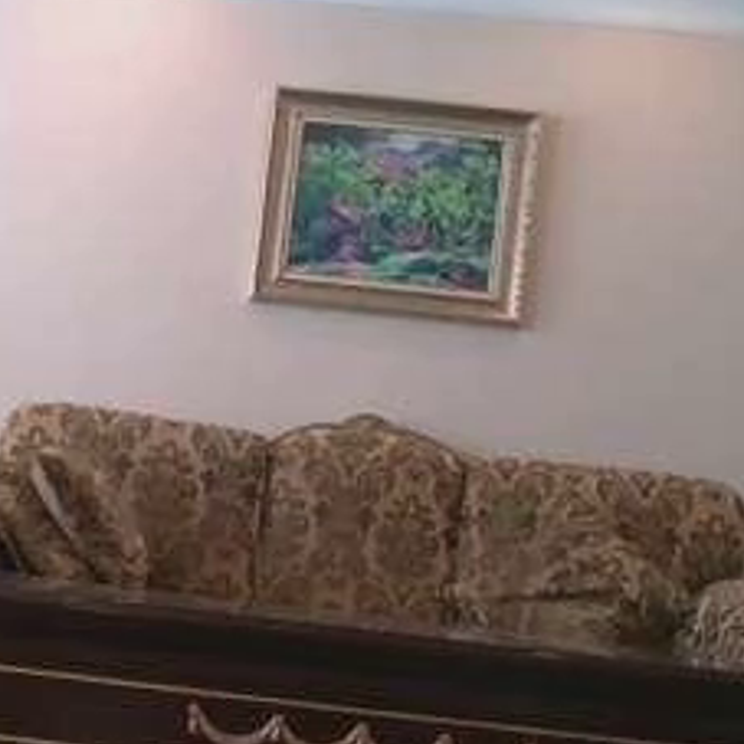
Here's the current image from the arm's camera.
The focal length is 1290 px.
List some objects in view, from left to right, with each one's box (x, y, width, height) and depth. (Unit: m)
1. patterned cushion: [26, 449, 125, 141]; 3.053 m
2. framed landscape painting: [256, 88, 285, 236]; 3.850 m
3. patterned cushion: [256, 416, 213, 210]; 3.493 m
4. patterned cushion: [452, 534, 236, 118]; 3.228 m

